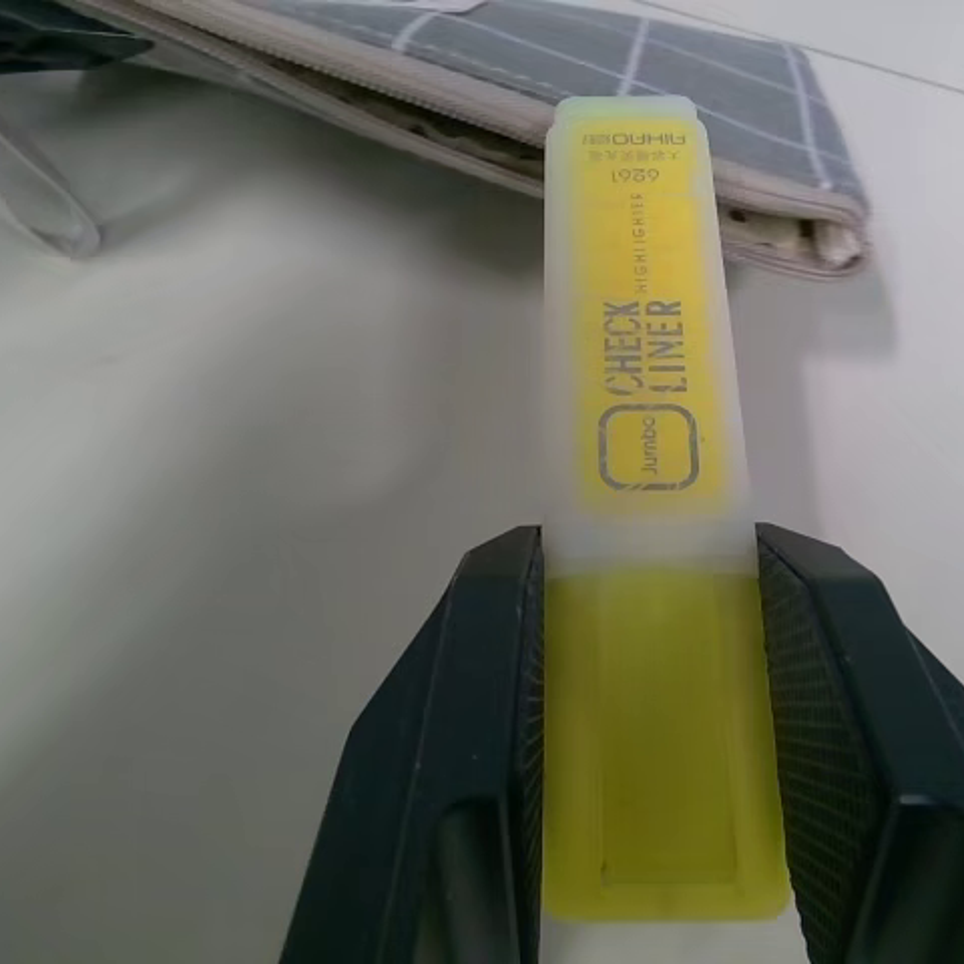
the yellow highlighter at (645, 382) grasp width: 0.022 m
distance from camera to the yellow highlighter at (645, 382): 0.097 m
